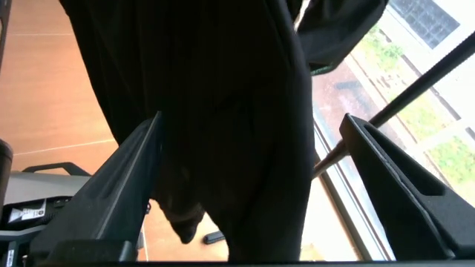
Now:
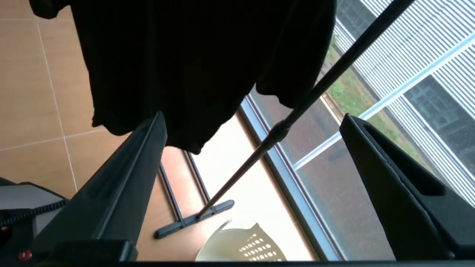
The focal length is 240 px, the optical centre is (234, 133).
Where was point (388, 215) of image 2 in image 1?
on the gripper
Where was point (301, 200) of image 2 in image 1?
[361, 224]
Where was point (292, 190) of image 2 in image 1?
[350, 212]
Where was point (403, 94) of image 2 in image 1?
out of view
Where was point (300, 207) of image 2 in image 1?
[359, 231]
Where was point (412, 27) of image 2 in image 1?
out of view
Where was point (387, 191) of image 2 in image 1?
on the gripper
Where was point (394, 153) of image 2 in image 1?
on the gripper
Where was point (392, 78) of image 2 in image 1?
out of view
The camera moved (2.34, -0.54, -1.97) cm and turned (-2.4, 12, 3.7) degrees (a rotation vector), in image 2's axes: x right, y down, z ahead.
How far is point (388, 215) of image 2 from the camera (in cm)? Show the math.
In image 1: it moves with the camera, so can't triangulate
Depth by eye: about 12.8 cm
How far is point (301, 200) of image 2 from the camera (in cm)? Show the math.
In image 1: (361, 224)
Lens distortion: small
Corrected for the turn = (361, 224) rotated by (2.4, -12, -3.7) degrees = (306, 200)
Parallax in x = 306 - 301 = 5 px, too small to triangulate
Depth by eye: about 129.6 cm
